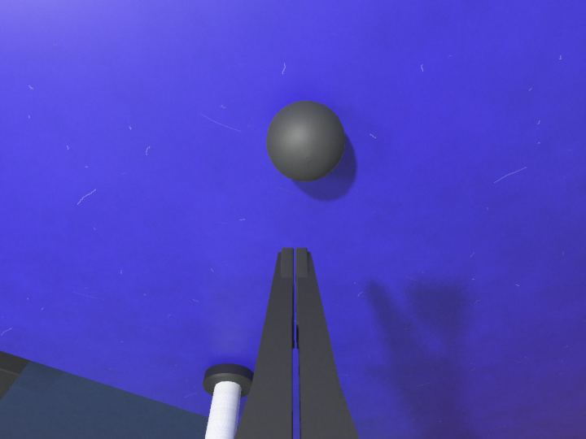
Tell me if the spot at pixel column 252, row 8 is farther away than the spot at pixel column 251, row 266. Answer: No
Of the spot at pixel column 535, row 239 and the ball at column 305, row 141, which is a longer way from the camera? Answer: The spot at pixel column 535, row 239
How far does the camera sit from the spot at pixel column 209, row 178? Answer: 30.7 centimetres
